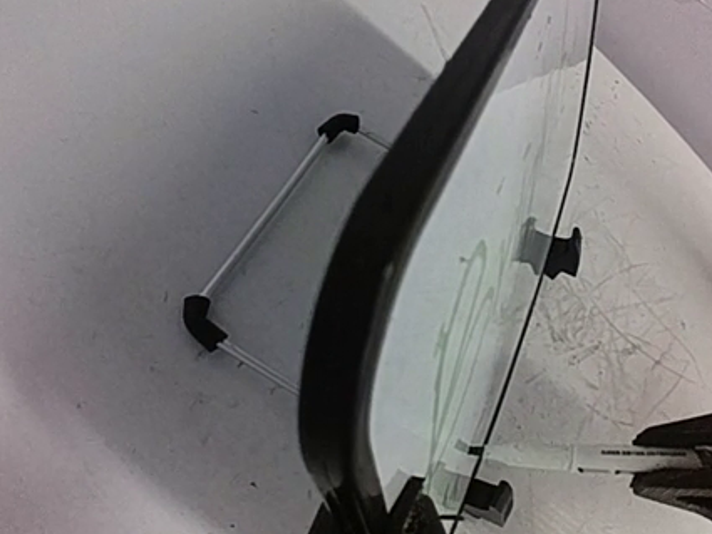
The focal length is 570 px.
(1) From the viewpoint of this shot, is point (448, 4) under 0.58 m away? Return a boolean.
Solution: true
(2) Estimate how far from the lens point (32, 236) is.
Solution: 23.2 cm, roughly.
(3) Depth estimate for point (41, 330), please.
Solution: Roughly 21.8 cm.
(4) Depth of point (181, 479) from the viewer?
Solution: Around 21.6 cm.
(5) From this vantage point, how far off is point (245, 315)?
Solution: Estimated at 25.9 cm.
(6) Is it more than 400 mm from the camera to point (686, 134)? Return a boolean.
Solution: true
